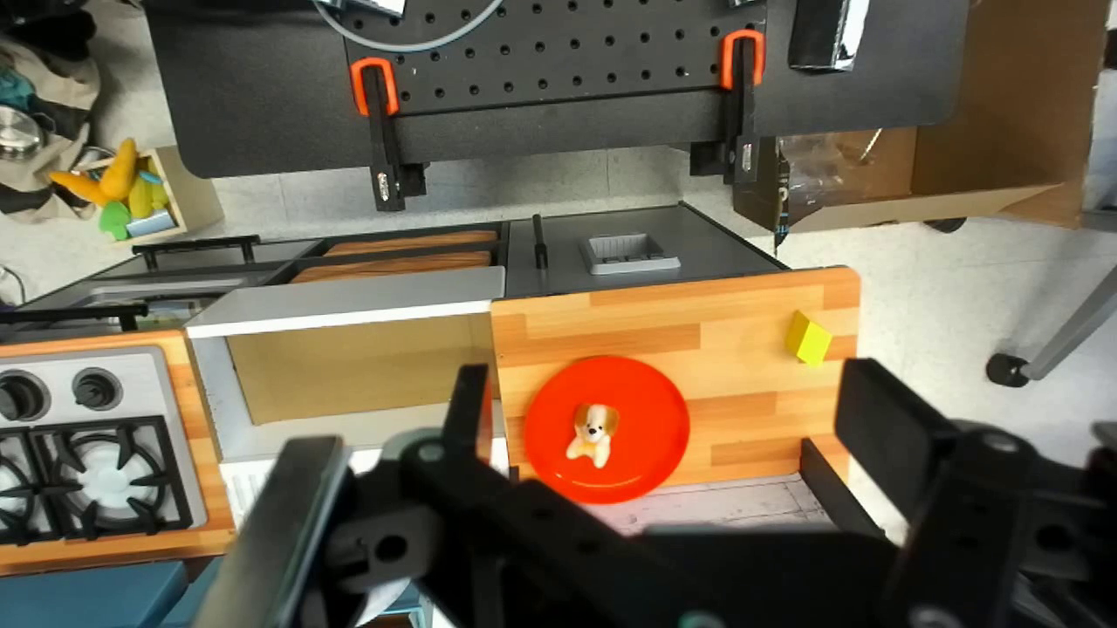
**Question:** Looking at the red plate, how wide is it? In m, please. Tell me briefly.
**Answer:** 0.176 meters, roughly.

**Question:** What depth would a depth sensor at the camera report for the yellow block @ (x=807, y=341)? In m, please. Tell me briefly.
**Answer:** 0.649 meters or so.

